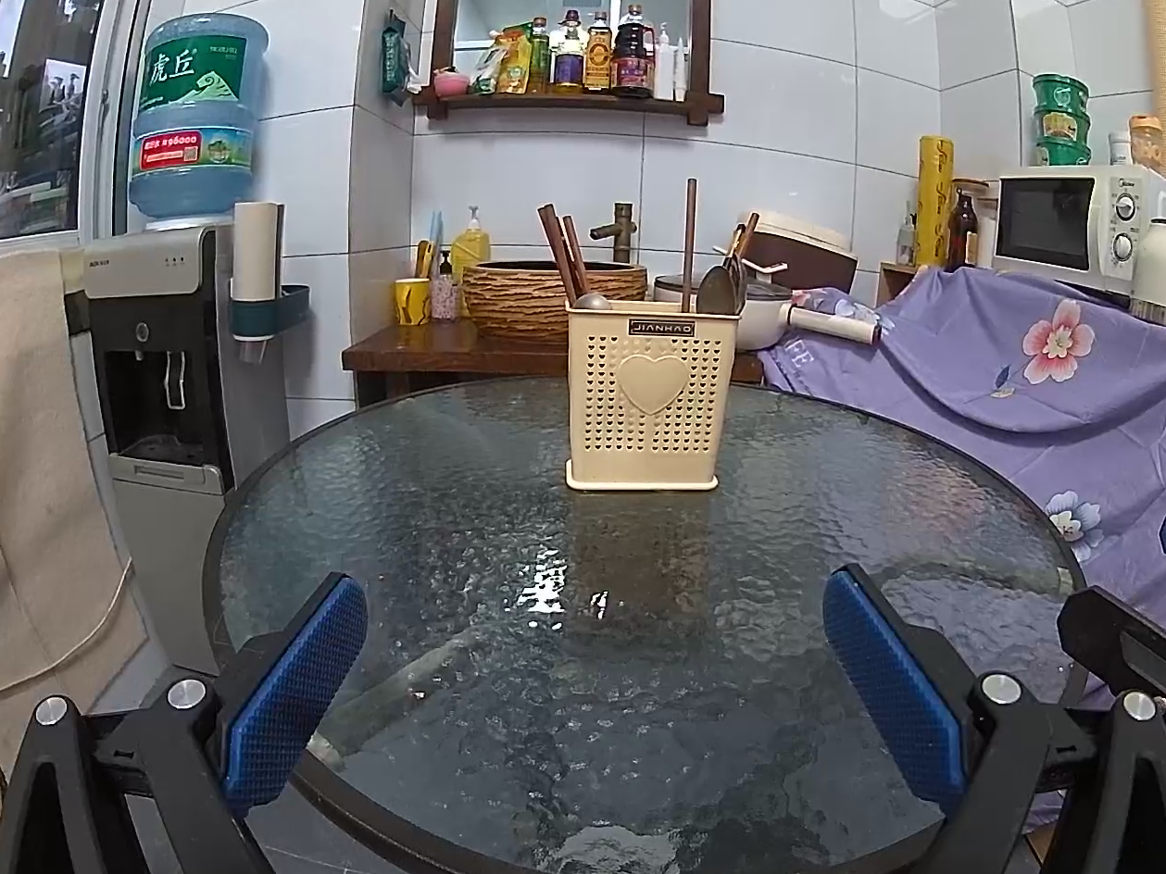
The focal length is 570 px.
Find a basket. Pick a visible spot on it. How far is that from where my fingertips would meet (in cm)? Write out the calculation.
Where the fingertips would meet: pixel (596, 557), depth ≈ 13.1 cm
Basket: pixel (646, 368), depth ≈ 45.7 cm
Ahead = object depth − fingertip depth = 45.7 − 13.1 = 32.6 cm
Right of the fingertips ≈ 4.0 cm
Down from the fingertips ≈ -6.7 cm
Straight-line distance = √(ahead² + right² + down²) = √(32.6² + 4.0² + (-6.7)²) = 33.5 cm
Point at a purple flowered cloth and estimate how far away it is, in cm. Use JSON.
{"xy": [981, 348], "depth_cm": 92.9}
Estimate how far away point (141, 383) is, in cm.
80.5
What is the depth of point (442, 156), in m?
1.326
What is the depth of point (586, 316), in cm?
44.1
